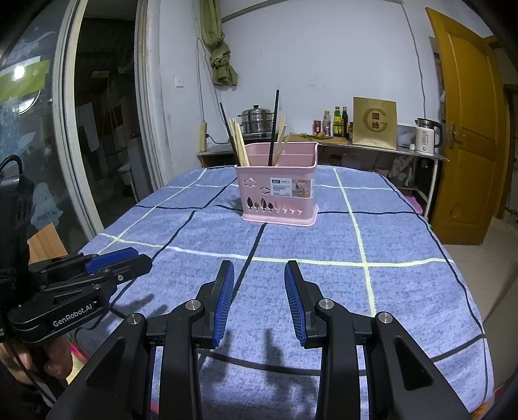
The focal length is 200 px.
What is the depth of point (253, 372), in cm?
14.2
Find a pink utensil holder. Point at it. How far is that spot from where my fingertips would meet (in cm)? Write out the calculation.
Where the fingertips would meet: at (259, 271), depth ≈ 12.9 cm
Pink utensil holder: at (275, 194), depth ≈ 35.4 cm
Ahead = object depth − fingertip depth = 35.4 − 12.9 = 22.5 cm
Right of the fingertips ≈ 3.1 cm
Down from the fingertips ≈ -7.6 cm
Distance = √(ahead² + right² + down²) = √(22.5² + 3.1² + (-7.6)²) = 24.0 cm
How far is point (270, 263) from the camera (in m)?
0.279
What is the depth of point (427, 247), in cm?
24.1
